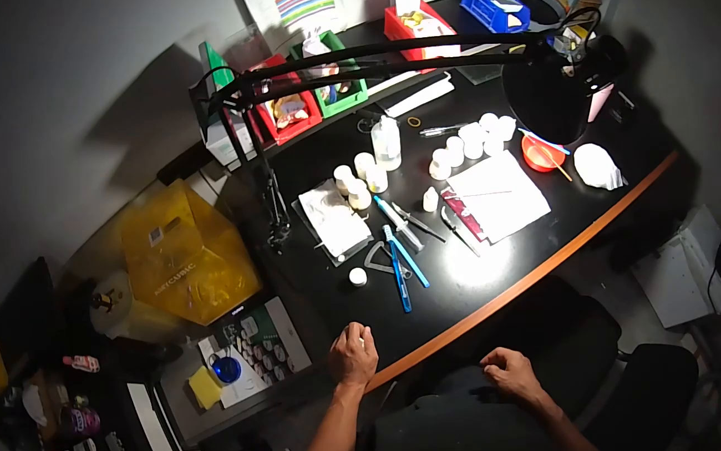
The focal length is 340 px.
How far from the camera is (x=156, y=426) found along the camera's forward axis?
72.6 cm

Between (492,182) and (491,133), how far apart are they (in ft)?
0.400

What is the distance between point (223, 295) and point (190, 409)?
0.363m

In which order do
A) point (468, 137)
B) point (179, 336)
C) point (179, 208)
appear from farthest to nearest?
point (179, 336)
point (468, 137)
point (179, 208)

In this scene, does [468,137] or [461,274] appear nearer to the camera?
[461,274]

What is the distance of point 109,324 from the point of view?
2.110 feet

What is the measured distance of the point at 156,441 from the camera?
66.8cm

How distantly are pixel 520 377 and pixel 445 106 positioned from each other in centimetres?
70.0

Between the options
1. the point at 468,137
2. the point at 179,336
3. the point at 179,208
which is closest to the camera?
the point at 179,208

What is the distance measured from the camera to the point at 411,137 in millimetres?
833

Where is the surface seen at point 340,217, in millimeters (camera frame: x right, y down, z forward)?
(-43, -17, 755)

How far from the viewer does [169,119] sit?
0.642m

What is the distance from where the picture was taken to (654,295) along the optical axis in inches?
42.67

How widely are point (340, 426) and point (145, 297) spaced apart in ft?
1.563

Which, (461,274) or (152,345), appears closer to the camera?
(461,274)

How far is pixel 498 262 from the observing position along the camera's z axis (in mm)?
664

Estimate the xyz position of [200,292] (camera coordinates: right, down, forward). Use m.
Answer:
(-0.448, 0.179, 0.866)

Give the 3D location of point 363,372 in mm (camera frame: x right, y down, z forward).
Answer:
(5, 265, 577)

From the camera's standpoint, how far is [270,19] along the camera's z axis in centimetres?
60.8

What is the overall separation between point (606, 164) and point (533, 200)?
24.7 centimetres

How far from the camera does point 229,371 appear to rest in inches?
31.59

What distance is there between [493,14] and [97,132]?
0.960m

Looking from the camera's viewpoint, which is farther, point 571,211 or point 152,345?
point 152,345
